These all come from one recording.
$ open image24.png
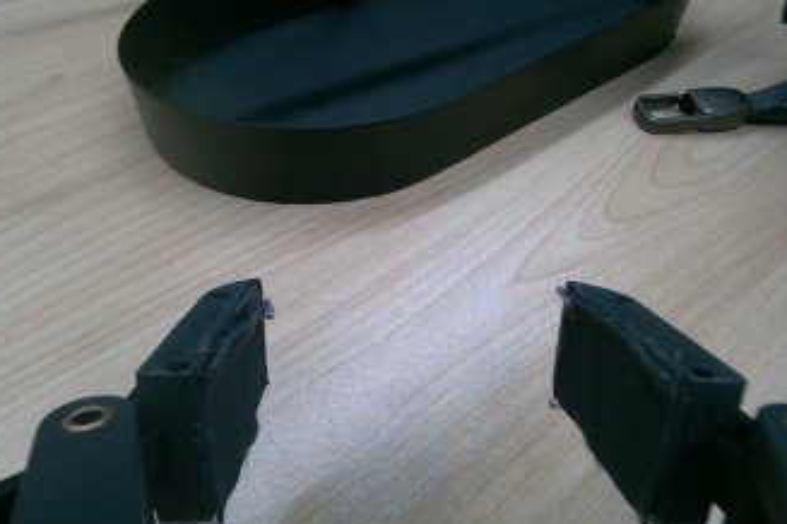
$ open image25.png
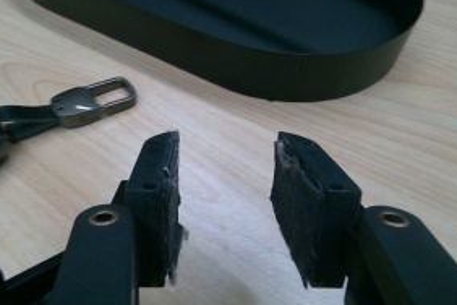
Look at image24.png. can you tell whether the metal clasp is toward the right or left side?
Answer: right
